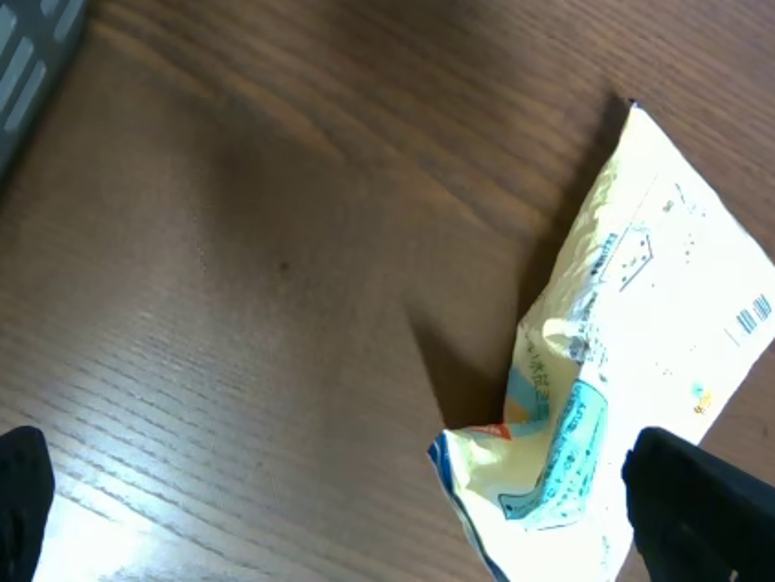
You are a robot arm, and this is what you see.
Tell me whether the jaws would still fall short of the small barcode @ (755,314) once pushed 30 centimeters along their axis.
No.
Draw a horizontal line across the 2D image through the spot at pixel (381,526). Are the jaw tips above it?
Yes.
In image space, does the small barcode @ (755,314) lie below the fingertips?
No.
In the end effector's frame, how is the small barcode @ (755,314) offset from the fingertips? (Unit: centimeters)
19.0 to the right; 7.0 down; 15.6 forward
